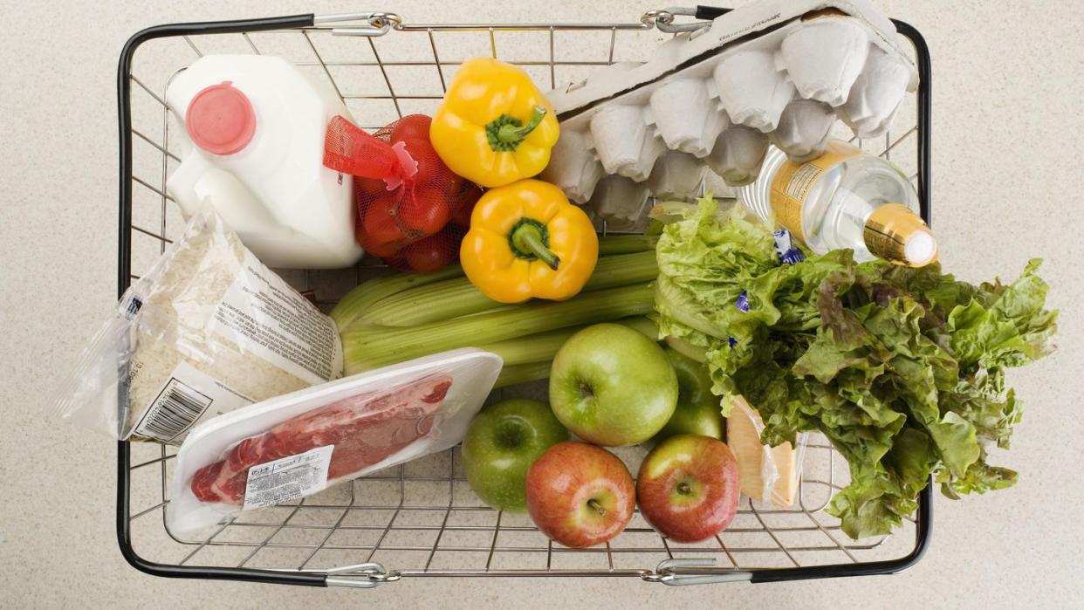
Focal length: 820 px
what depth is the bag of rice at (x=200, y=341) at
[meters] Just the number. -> 0.436
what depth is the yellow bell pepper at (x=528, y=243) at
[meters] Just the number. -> 0.488
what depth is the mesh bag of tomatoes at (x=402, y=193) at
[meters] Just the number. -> 0.495
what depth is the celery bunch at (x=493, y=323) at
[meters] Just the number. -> 0.541
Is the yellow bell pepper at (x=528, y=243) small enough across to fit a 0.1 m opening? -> yes
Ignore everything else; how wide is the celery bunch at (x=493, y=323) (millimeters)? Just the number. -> 84
